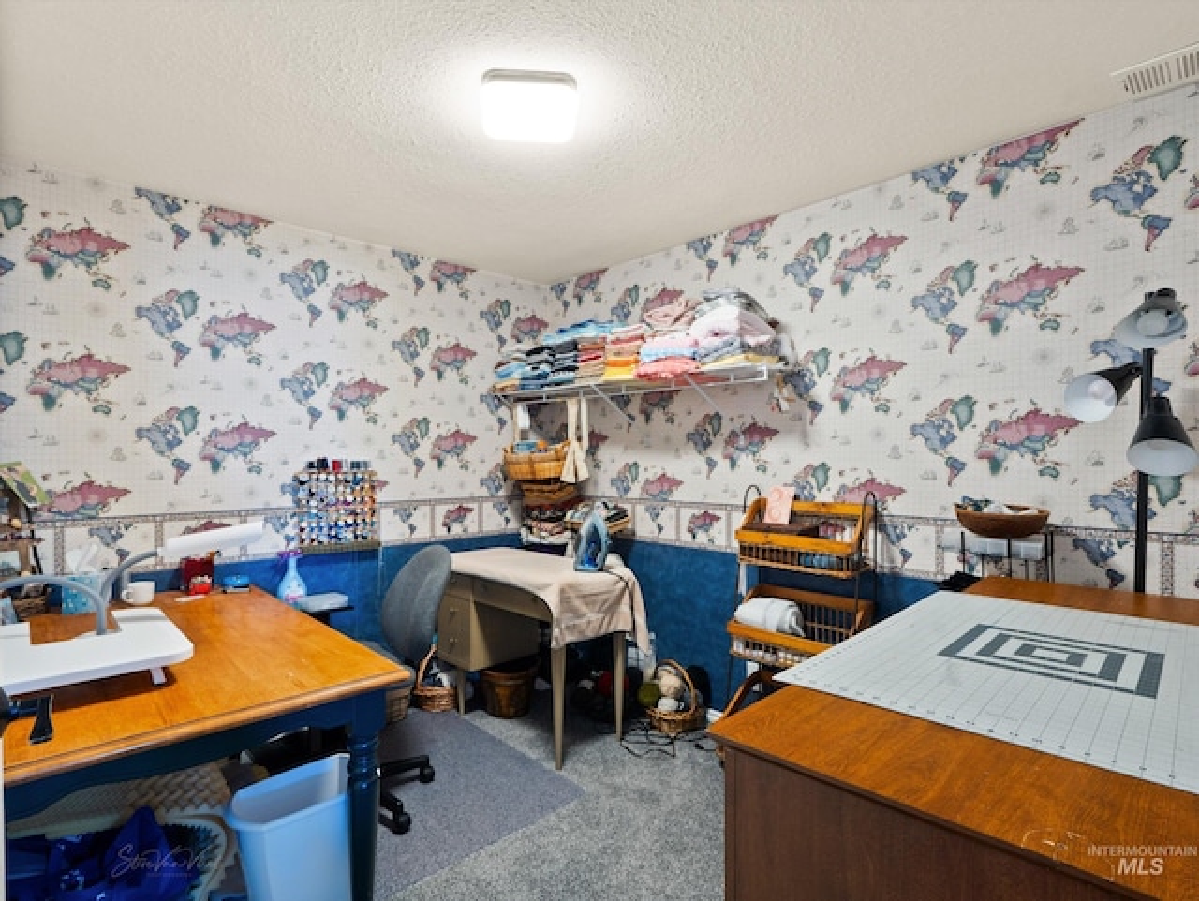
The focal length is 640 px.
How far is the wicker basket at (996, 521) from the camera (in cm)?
198.3
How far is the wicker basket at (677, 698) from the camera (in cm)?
292.6
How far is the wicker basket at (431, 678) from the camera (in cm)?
323.8
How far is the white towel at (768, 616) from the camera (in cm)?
252.1
